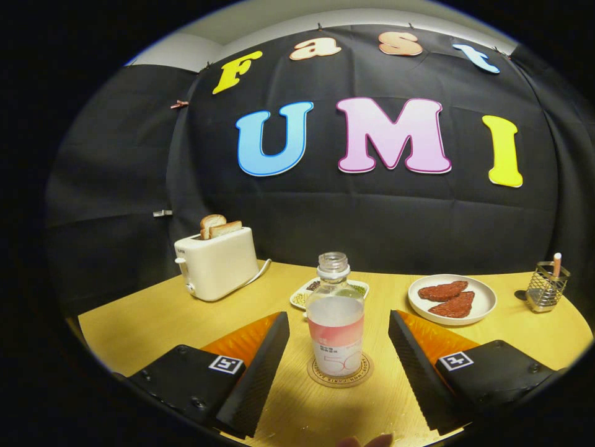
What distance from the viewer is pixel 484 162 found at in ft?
1.279

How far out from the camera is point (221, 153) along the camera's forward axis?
784mm

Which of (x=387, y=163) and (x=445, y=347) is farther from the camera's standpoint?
(x=387, y=163)

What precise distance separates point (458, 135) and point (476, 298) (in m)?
0.535

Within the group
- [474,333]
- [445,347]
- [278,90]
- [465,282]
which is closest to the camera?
[445,347]

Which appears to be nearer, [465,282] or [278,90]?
[465,282]

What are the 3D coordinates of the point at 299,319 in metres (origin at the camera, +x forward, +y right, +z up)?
(0.320, -0.005, -0.190)

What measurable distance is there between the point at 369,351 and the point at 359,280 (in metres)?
0.283

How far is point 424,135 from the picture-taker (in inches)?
18.16

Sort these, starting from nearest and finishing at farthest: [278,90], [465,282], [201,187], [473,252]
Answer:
[465,282] < [473,252] < [278,90] < [201,187]

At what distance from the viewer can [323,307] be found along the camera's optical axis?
0.159 m

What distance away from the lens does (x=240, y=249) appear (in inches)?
20.05

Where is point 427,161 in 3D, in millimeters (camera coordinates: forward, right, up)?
(471, 363, 215)

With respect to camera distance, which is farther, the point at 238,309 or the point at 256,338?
the point at 238,309

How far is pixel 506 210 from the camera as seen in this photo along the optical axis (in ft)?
1.222

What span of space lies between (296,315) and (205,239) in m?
0.306

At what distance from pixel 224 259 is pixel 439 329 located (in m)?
0.454

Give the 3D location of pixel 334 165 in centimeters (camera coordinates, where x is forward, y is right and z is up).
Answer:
(58.8, 10.7, 20.3)

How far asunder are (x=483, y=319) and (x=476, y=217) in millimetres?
375

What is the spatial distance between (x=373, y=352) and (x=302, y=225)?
19.81 inches

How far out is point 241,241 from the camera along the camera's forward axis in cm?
51.3

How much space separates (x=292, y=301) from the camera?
1.239ft

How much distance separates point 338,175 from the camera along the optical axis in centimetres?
58.8
